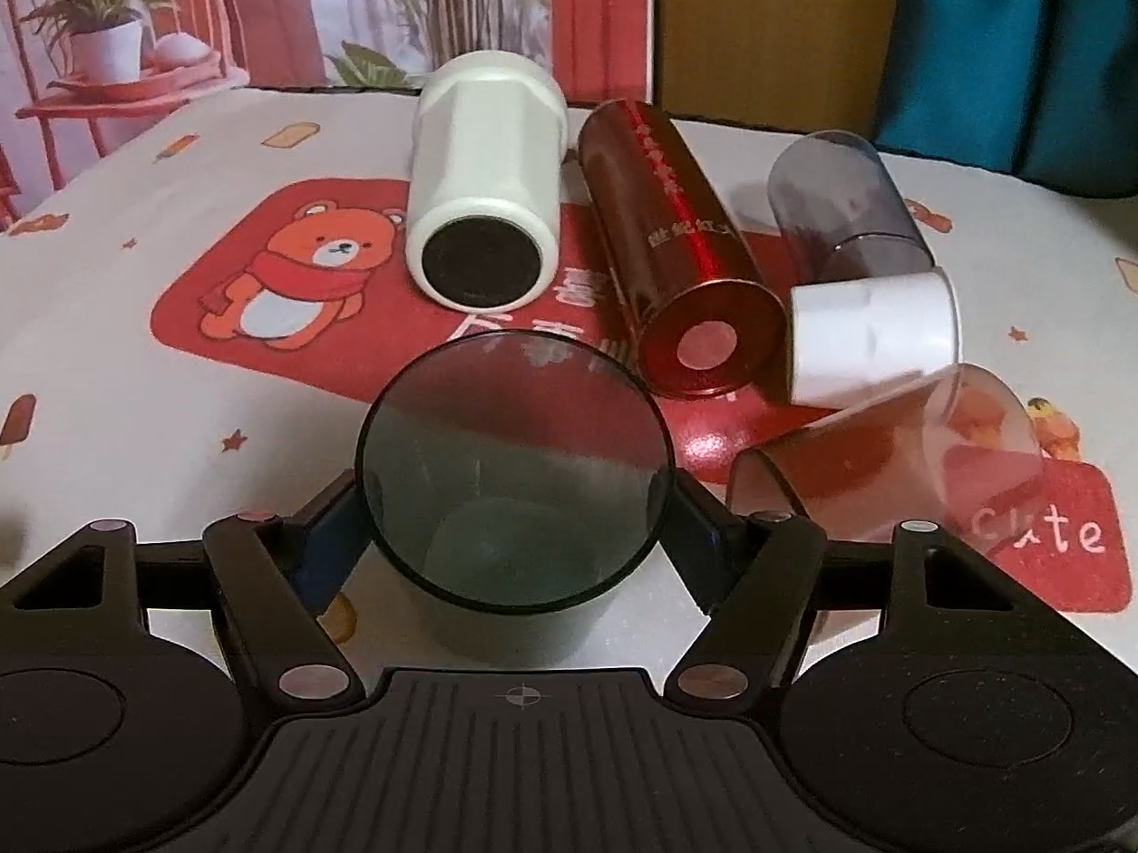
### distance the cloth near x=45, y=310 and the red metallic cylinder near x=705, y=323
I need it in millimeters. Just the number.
390

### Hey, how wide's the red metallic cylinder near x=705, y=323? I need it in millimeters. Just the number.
58

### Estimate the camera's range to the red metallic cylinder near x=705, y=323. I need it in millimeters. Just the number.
259

